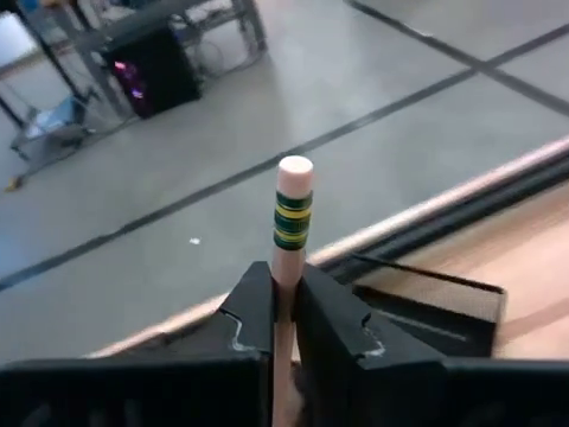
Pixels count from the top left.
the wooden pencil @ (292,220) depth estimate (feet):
0.3
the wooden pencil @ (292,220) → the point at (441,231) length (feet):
1.0
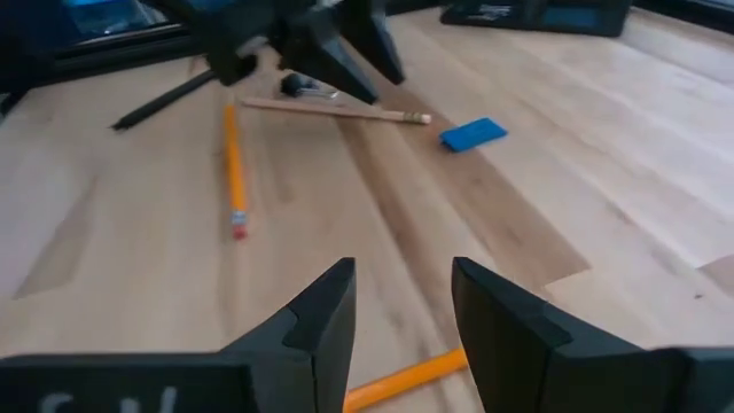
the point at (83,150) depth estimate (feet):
1.1
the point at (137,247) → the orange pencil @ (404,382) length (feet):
0.6
